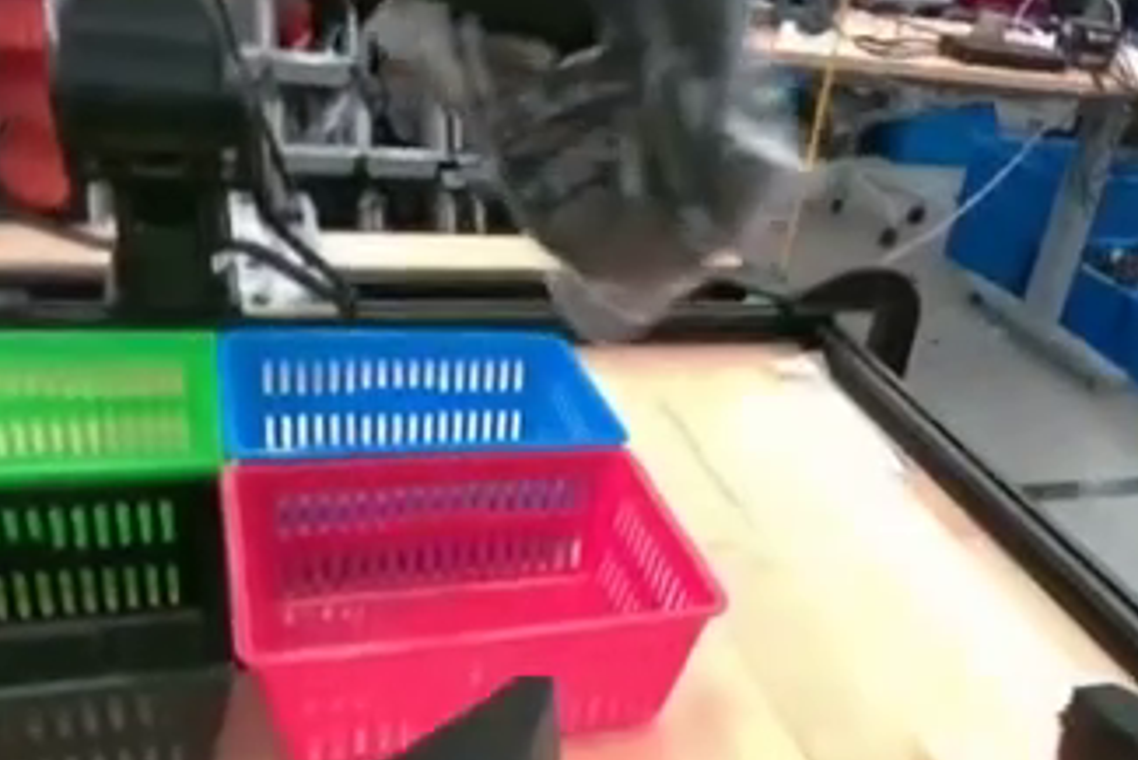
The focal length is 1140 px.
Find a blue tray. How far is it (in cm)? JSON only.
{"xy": [330, 394], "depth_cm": 48.5}
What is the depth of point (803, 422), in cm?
62.4
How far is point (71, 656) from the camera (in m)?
0.38
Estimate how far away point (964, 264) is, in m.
3.46
